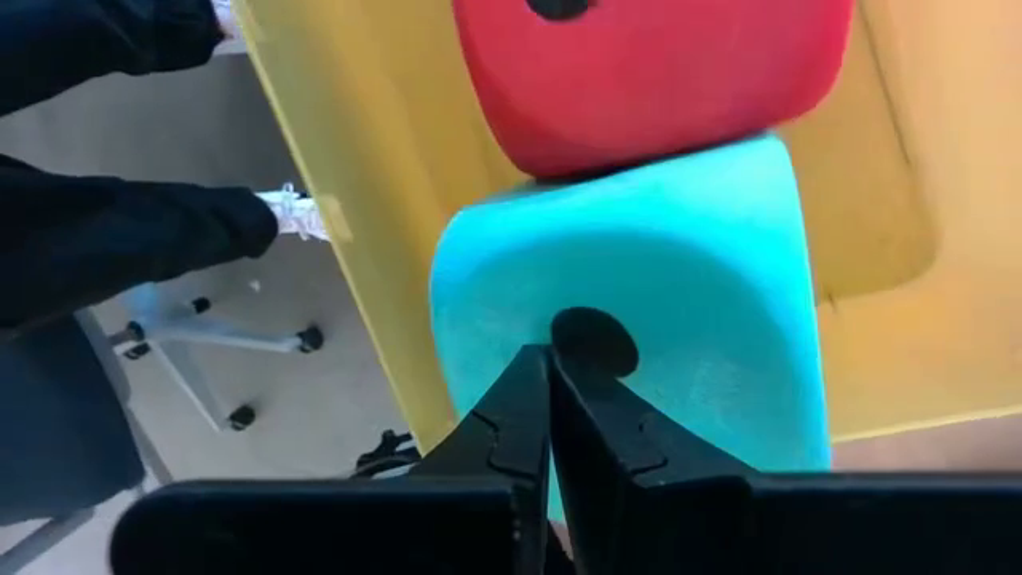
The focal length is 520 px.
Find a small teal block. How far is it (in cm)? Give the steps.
Pixel: (661, 245)
Endpoints: (436, 342), (814, 300)
Span in the image = √((814 - 436)² + (342 - 300)²) = 380 px
Real span ≈ 7.4 cm
Depth = focal length × real span / span in the image = 520 × 7.4 / 380 = 10.1 cm
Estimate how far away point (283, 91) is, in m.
0.160
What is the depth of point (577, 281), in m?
0.102
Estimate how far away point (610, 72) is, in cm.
10.6
